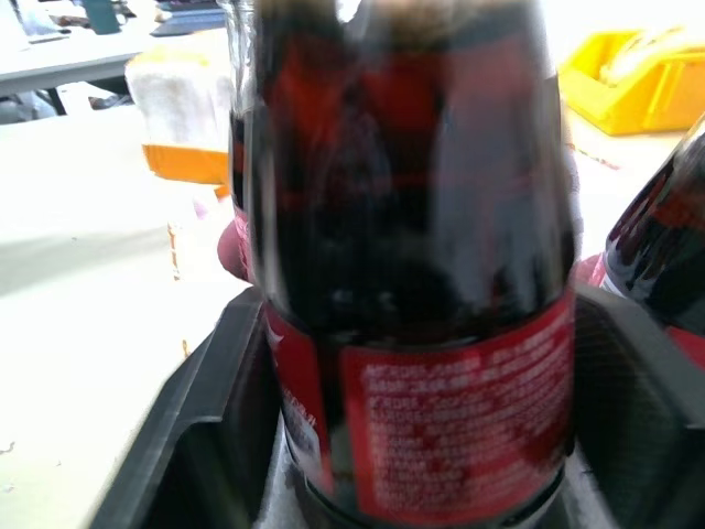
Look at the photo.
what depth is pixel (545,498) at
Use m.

Roughly 0.066 m.

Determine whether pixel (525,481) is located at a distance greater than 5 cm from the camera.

Yes

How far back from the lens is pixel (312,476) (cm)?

Maybe 6.6 cm.

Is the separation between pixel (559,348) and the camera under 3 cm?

No

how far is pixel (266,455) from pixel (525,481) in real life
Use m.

Straight line: 0.039 m.

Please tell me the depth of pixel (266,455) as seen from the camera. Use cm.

Roughly 6.8 cm.

